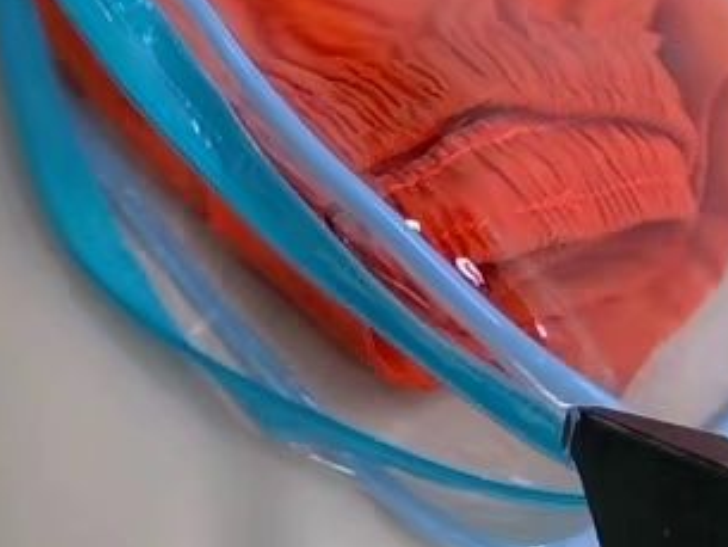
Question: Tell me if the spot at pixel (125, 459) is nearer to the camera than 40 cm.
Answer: yes

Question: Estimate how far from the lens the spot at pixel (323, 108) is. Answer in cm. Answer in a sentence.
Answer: The picture puts the spot at pixel (323, 108) at a depth of 18.1 cm.

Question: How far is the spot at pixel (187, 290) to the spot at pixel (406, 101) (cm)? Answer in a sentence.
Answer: Between the spot at pixel (187, 290) and the spot at pixel (406, 101), the distance is 5.5 cm.

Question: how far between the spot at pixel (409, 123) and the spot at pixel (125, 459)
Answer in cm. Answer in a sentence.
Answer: The actual distance between the spot at pixel (409, 123) and the spot at pixel (125, 459) is close to 8.0 cm.

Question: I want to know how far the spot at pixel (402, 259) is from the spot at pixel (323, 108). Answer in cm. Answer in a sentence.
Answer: As the crow flies, the spot at pixel (402, 259) to the spot at pixel (323, 108) is 4.0 cm.

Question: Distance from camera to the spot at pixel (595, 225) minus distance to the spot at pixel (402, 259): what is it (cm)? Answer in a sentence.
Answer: Compared with the spot at pixel (402, 259), the spot at pixel (595, 225) is farther from the lens by 3.9 cm.

